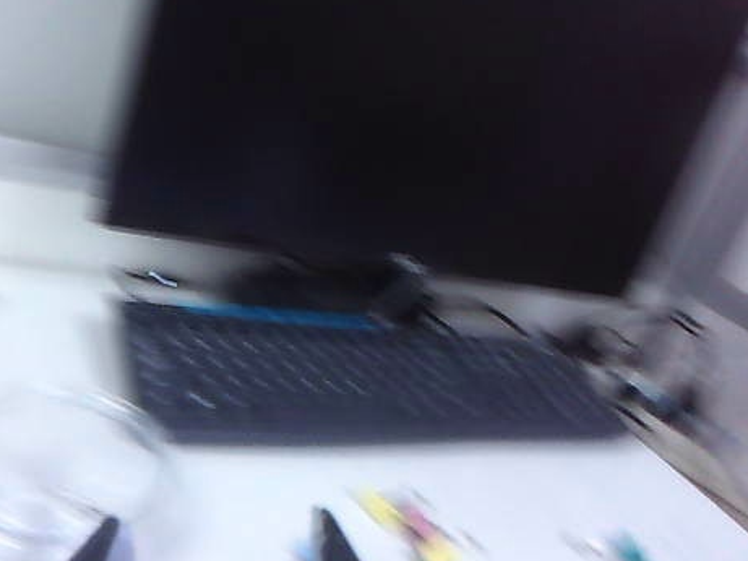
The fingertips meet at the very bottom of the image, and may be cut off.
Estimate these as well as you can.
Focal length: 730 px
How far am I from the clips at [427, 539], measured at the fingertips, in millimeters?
Around 385 mm
